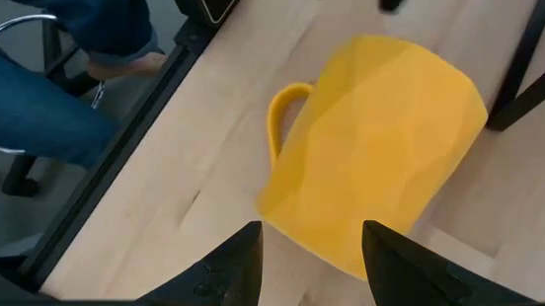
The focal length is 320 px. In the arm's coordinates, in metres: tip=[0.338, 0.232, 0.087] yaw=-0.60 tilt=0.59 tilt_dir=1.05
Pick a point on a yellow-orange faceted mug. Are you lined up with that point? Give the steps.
Yellow-orange faceted mug: at (390, 120)
Spot straight below the gripper: (316, 235)
Gap right in the image ~ 0.030 m
Gap up in the image ~ 0.046 m
Image right, in the arm's axes = (cos(yaw), sin(yaw)) = (cos(-0.60), sin(-0.60)) = (0.825, -0.565)
Image up, in the arm's axes = (-sin(yaw), cos(yaw)) = (0.565, 0.825)
Move = gap right * image right + gap up * image up = 0.030 * (0.825, -0.565) + 0.046 * (0.565, 0.825) = (0.051, 0.021) m
New position = tip + move = (0.338, 0.232) + (0.051, 0.021) = (0.389, 0.253) m
Distance to move = sqrt(0.051**2 + 0.021**2) = 0.055 m
Lined up (within 0.02 m)? 0.055 >= 0.02, so no
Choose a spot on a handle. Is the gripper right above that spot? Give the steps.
Handle: at (295, 91)
Spot straight below the gripper: (316, 235)
Gap right in the image ~ -0.011 m
Gap up in the image ~ 0.099 m
Image right, in the arm's axes = (cos(yaw), sin(yaw)) = (cos(-0.60), sin(-0.60)) = (0.825, -0.565)
Image up, in the arm's axes = (-sin(yaw), cos(yaw)) = (0.565, 0.825)
Move = gap right * image right + gap up * image up = -0.011 * (0.825, -0.565) + 0.099 * (0.565, 0.825) = (0.047, 0.088) m
New position = tip + move = (0.338, 0.232) + (0.047, 0.088) = (0.385, 0.320) m
Distance to move = sqrt(0.047**2 + 0.088**2) = 0.100 m
Lined up (within 0.02 m)? 0.100 >= 0.02, so no
